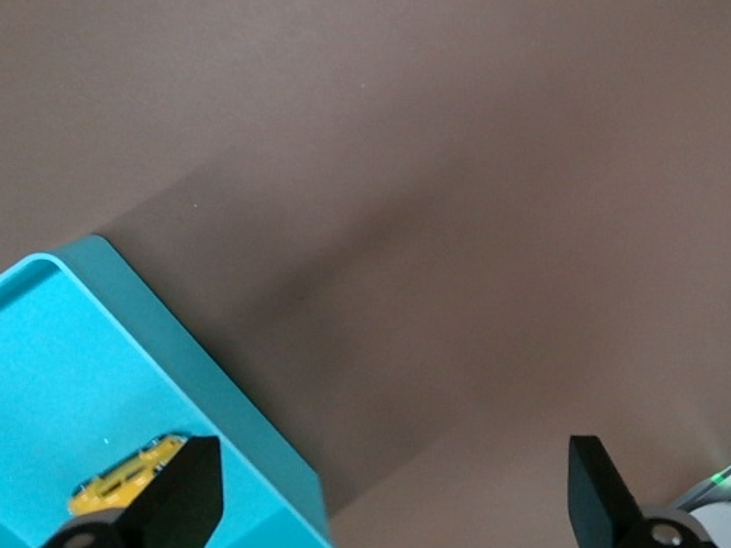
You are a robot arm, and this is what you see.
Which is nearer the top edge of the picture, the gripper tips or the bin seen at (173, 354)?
The bin seen at (173, 354) is closer to the top edge than the gripper tips.
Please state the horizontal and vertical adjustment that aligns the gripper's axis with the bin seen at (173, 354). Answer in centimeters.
The gripper should go 18.1 centimeters left and 5.6 centimeters down.
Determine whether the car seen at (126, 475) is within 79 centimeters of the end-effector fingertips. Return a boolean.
True
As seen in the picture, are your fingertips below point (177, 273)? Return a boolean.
True.
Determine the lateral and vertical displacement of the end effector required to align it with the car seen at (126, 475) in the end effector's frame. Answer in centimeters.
Shift 24.4 centimeters left and 17.3 centimeters down.
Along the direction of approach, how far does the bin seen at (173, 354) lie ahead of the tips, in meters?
Roughly 0.260 meters.
